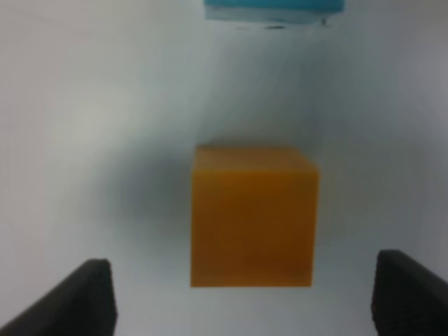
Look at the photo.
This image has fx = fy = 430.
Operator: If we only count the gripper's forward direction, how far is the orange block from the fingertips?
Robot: 1.8 centimeters
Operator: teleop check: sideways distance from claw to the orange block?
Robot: 0.7 centimeters right
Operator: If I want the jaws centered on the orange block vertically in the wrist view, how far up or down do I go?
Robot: 1.6 centimeters up
